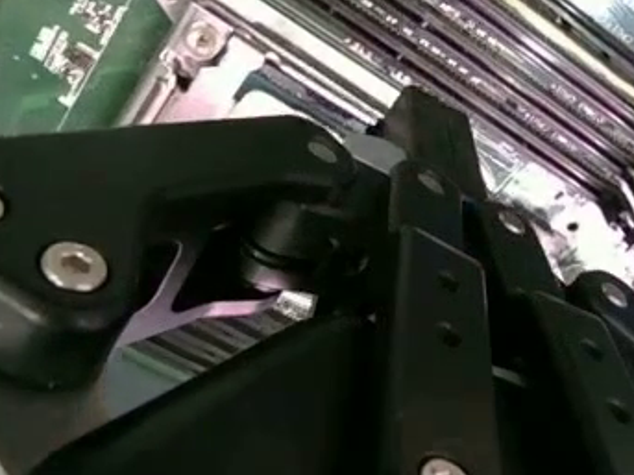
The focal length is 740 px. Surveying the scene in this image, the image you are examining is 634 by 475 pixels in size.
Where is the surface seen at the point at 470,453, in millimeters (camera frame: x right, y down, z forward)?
(15, 21, 71)

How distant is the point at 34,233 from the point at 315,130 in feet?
0.176

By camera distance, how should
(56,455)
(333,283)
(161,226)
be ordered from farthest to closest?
1. (333,283)
2. (161,226)
3. (56,455)

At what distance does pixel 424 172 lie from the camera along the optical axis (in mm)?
121

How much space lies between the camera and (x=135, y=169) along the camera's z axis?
9.3 cm

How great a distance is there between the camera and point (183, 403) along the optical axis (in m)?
0.073

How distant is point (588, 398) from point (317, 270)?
1.76 inches

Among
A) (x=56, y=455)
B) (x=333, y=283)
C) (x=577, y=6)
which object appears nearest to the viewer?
(x=56, y=455)

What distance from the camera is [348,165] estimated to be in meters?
0.116

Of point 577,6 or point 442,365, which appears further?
point 577,6

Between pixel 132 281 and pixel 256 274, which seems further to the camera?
pixel 256 274

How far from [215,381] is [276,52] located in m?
0.118

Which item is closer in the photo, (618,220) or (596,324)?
(596,324)

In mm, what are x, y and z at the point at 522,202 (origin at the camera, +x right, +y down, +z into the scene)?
(58, -10, 203)

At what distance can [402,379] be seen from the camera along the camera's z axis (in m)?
0.075

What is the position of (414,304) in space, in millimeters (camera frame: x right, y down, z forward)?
(12, 8, 87)

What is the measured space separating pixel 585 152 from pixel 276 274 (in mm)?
115

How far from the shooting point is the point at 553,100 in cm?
18.2

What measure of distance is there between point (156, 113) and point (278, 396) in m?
0.127

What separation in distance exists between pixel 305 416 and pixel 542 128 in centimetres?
13.6

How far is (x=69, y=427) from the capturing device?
75mm

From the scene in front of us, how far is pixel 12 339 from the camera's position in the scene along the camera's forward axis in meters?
0.073

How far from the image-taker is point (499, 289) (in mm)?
108
